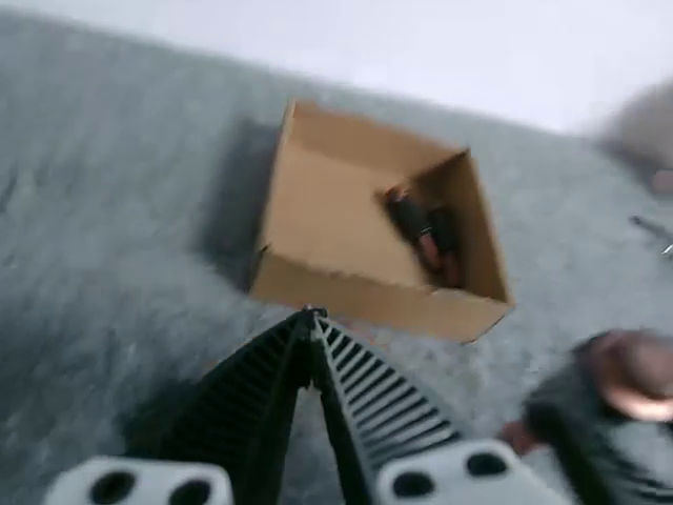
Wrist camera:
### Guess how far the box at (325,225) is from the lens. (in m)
That's 0.325 m.

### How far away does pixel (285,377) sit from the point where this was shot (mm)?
I'd say 108 mm.

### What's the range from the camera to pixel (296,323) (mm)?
About 128 mm from the camera.

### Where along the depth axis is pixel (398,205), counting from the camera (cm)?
Approximately 35.1 cm.

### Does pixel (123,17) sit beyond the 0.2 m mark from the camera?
Yes

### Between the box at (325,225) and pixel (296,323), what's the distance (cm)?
The distance is about 20.1 cm.

